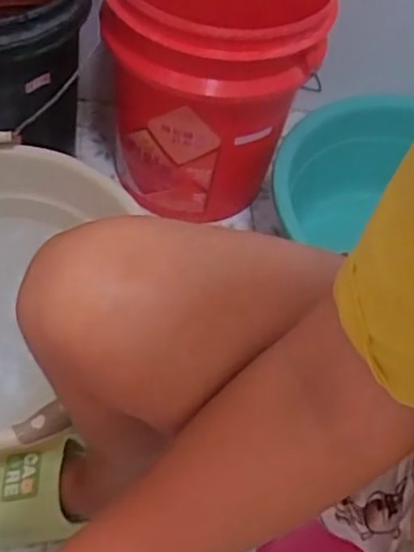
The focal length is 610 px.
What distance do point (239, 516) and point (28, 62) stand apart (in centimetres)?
60.5

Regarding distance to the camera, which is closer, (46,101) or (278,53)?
(278,53)

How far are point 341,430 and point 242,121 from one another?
590 mm

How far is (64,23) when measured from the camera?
730 millimetres

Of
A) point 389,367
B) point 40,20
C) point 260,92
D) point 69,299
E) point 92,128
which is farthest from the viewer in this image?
point 92,128

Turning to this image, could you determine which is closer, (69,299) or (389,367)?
(389,367)

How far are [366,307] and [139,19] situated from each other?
22.44 inches

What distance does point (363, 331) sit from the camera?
30.1 cm

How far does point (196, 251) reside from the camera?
0.37 meters

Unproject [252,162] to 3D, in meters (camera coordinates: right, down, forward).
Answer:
(0.070, -0.175, 0.940)

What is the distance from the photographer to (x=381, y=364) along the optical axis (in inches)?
11.71

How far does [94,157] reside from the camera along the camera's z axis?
42.74 inches

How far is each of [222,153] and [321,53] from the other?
192mm

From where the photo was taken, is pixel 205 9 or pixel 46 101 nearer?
pixel 205 9

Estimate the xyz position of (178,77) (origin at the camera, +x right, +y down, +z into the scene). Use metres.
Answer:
(-0.037, -0.254, 0.769)

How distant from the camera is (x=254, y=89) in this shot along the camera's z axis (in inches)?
31.01

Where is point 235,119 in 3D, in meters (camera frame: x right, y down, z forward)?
(0.038, -0.214, 0.829)

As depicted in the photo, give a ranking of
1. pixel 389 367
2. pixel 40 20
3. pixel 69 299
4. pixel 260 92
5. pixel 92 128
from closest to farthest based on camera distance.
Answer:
pixel 389 367, pixel 69 299, pixel 40 20, pixel 260 92, pixel 92 128

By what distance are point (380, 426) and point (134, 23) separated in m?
0.60

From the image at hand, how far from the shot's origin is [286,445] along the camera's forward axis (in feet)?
1.11

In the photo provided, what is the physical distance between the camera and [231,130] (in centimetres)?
84.8

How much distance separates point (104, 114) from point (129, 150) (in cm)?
23.5

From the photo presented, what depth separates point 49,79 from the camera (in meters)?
0.79
